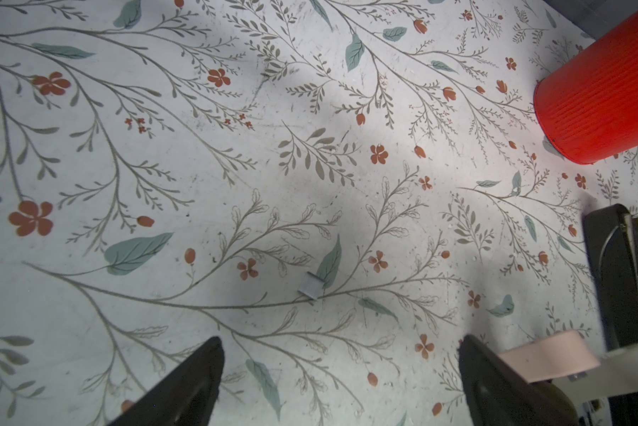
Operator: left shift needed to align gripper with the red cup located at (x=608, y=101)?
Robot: no
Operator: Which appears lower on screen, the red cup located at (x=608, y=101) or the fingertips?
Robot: the fingertips
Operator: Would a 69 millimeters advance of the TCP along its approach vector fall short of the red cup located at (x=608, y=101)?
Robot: yes
